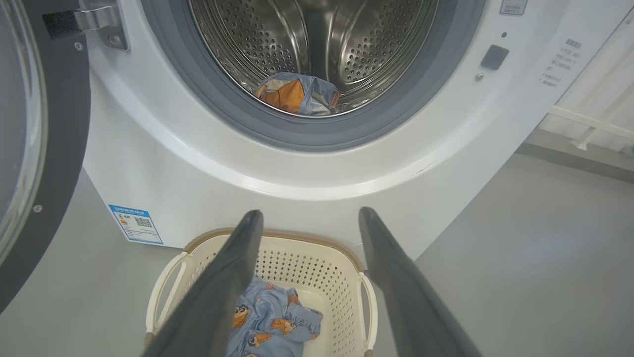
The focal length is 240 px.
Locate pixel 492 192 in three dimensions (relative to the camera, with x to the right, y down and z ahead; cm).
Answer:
(66.0, 7.2, 89.4)

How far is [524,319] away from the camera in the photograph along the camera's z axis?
0.537 meters

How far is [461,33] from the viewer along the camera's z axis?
0.782 feet

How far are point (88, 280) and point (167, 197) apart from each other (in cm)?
26.6

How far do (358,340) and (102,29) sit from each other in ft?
1.618

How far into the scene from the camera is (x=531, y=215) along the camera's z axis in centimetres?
83.4

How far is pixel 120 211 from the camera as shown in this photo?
0.406m

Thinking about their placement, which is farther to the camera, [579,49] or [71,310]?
[71,310]

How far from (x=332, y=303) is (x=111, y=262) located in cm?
45.0

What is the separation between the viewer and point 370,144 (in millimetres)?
333

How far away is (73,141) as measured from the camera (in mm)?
222

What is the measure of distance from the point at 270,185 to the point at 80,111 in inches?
9.14

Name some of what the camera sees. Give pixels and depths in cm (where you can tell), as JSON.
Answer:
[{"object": "perforated steel drum", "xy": [317, 39]}, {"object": "metal hinge", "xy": [102, 23], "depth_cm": 22.0}, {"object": "blue label sticker", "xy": [134, 224], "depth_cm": 43.0}]

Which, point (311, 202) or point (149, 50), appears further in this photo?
point (311, 202)

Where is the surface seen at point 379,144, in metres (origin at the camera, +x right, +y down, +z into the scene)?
(0.087, -0.039, 0.332)

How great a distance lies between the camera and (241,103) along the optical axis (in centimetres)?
30.7

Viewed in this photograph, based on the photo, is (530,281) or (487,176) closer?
(487,176)

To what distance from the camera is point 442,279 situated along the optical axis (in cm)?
57.9
